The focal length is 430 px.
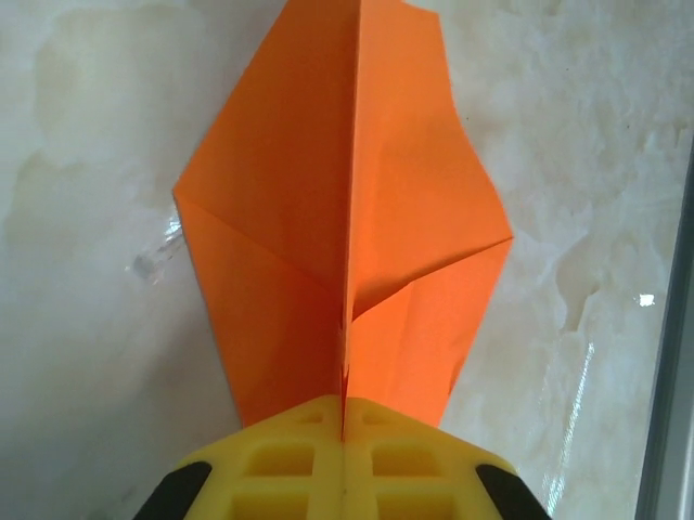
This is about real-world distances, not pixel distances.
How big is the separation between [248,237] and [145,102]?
0.126 ft

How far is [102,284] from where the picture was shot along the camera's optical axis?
88 mm

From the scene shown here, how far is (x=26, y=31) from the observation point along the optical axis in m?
0.09

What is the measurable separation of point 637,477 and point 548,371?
8.0cm

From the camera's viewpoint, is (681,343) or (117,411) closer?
(117,411)

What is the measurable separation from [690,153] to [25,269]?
0.34 meters

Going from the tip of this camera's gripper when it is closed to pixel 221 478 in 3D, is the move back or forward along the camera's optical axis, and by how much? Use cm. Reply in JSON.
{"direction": "back", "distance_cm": 3.3}

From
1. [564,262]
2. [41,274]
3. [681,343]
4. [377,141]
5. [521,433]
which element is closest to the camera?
[41,274]

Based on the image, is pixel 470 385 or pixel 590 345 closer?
pixel 470 385

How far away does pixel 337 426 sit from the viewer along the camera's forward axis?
76 millimetres

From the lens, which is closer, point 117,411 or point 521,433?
point 117,411

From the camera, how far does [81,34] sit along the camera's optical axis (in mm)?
91

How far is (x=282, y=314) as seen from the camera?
0.10 metres

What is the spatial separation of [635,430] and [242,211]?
20.2cm

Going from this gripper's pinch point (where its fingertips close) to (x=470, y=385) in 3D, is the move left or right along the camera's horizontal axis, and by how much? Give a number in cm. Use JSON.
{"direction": "right", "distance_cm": 4.2}

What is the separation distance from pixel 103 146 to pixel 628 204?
22.9 centimetres

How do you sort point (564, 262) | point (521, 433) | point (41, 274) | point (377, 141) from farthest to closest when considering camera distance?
1. point (564, 262)
2. point (521, 433)
3. point (377, 141)
4. point (41, 274)

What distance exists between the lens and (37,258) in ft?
0.27

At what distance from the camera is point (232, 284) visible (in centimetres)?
10.0

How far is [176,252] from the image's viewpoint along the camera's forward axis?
9.6 cm

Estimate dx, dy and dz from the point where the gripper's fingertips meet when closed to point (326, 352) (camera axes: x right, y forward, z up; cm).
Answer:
(-0.4, 1.1, 1.2)

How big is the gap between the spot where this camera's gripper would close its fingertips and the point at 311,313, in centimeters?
2.6

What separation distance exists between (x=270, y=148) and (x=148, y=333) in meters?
0.05

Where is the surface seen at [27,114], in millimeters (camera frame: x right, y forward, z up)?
(-62, 84, 30)

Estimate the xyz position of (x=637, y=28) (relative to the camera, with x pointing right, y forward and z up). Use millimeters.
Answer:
(168, 239, 133)

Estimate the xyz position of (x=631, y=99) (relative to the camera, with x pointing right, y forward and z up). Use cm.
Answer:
(15.6, 22.5, 8.8)

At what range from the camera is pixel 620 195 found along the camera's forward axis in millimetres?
208
